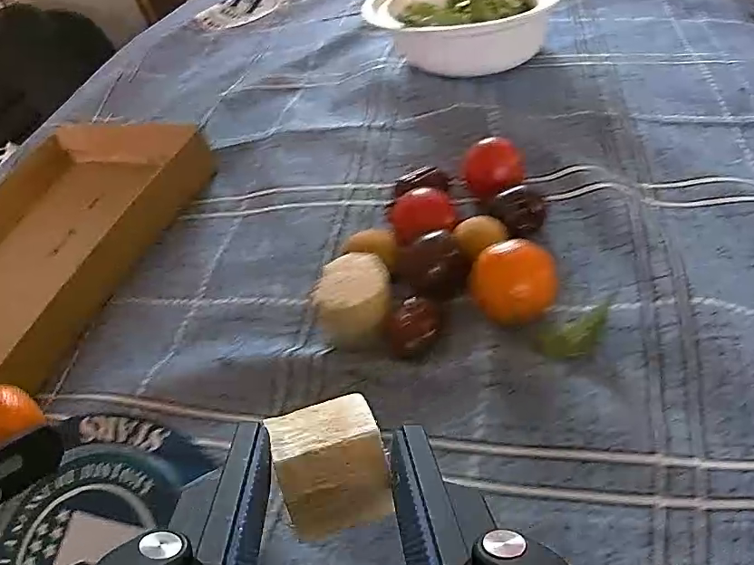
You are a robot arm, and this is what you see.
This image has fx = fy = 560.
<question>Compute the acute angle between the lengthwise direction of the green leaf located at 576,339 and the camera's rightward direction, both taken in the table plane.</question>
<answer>approx. 17 degrees</answer>
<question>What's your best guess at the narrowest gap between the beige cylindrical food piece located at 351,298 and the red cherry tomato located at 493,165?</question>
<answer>approx. 0.069 m</answer>
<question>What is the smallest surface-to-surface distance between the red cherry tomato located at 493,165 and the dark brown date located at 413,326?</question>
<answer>approx. 0.070 m</answer>
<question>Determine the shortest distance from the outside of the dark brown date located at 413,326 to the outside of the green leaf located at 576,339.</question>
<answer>approx. 0.040 m</answer>
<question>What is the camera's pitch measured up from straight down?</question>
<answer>approx. 44 degrees</answer>
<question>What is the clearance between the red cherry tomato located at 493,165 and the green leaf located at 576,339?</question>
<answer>approx. 0.077 m</answer>
